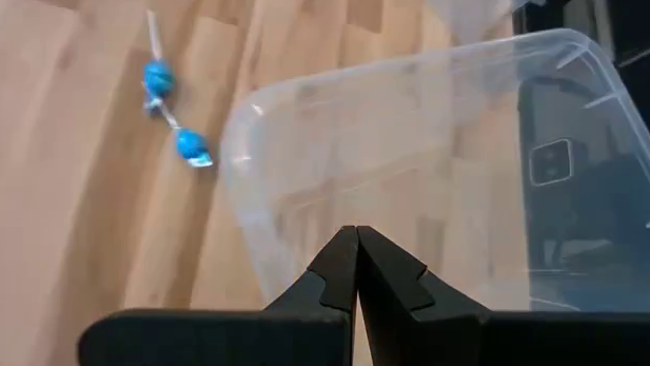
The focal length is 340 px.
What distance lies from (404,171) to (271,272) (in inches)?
6.07

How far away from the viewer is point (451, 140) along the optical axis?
35.1 cm

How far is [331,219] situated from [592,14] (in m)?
2.39

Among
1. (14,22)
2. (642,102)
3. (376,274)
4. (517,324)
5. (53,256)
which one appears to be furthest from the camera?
(642,102)

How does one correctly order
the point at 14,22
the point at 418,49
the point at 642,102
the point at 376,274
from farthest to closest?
1. the point at 642,102
2. the point at 418,49
3. the point at 14,22
4. the point at 376,274

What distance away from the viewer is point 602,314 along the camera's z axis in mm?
36

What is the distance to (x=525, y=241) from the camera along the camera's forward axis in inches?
13.71

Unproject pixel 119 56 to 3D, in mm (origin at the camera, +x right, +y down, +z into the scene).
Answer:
(-164, -101, 272)

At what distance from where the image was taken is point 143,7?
11.35 inches

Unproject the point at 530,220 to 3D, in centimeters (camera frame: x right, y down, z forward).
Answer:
(22.0, 4.1, 36.1)

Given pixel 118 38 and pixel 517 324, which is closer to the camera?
pixel 517 324

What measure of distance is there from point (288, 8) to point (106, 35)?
15.9 centimetres

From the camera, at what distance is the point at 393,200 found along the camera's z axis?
1.031 feet

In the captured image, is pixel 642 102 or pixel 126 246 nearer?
pixel 126 246

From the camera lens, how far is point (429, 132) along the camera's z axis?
34.6 cm

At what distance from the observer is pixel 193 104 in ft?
0.92

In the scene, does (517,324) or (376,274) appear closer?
(517,324)

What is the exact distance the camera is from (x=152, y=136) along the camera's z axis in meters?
0.27

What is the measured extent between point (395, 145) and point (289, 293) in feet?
0.93

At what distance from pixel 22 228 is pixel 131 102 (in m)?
0.11

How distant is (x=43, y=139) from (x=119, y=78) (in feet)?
0.23

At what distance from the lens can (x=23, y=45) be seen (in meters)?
0.25

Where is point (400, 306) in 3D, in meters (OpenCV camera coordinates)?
(0.014, 0.023, 0.064)
